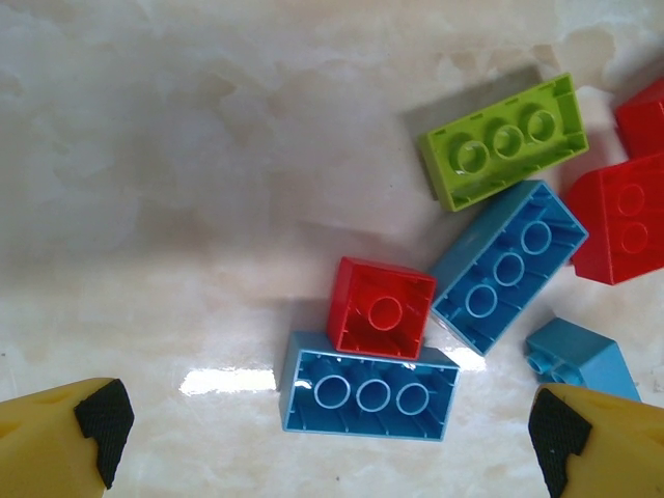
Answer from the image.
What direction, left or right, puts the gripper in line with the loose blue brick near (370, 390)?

right

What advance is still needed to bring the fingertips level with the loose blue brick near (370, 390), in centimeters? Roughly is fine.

5

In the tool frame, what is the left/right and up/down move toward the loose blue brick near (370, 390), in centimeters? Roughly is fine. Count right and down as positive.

[2, 4]

